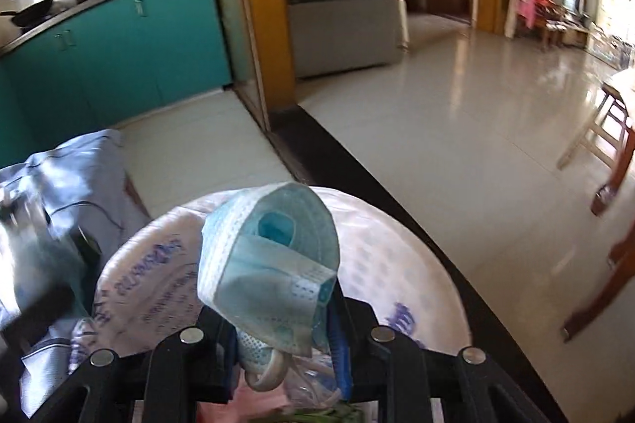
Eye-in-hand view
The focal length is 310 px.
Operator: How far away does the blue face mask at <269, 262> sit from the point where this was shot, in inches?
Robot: Approx. 3.3 inches
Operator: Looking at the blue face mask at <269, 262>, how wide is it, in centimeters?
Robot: Approx. 4.0 centimeters
